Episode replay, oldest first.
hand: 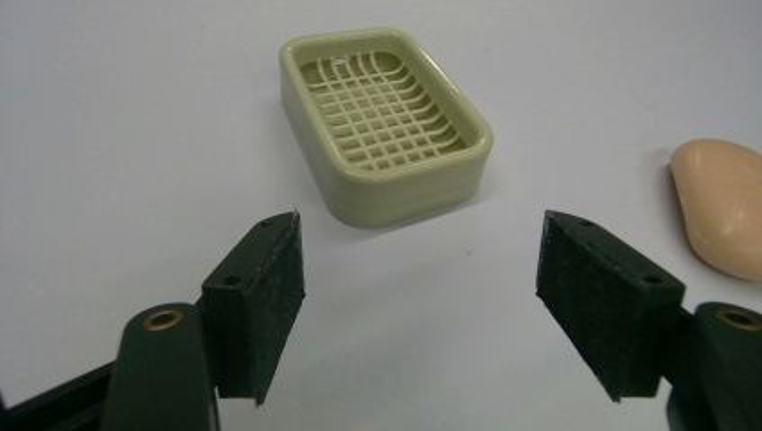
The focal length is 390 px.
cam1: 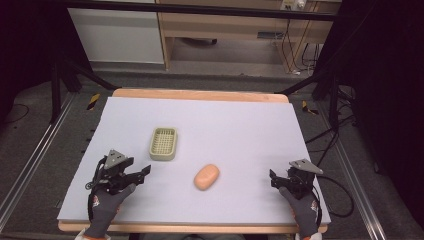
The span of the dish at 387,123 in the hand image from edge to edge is 0.090 metres.
